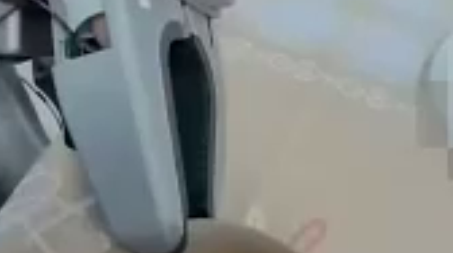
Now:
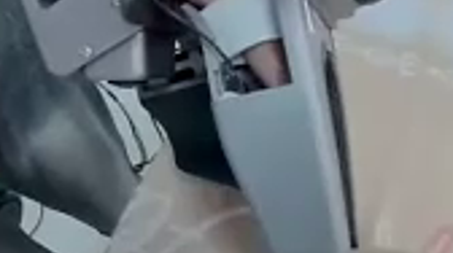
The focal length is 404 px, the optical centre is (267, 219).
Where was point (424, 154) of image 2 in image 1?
[306, 154]
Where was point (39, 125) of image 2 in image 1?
out of view
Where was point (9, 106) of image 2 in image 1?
out of view
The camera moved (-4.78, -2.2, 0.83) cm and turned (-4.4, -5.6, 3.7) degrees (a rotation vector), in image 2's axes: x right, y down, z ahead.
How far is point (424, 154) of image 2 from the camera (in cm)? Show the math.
Same point in image 1: (306, 154)
Lens distortion: too large to triangulate
Depth by eye ≈ 22.5 cm
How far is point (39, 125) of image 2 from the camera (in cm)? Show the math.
Same point in image 1: out of view, so can't triangulate
Depth by eye ≈ 33.0 cm
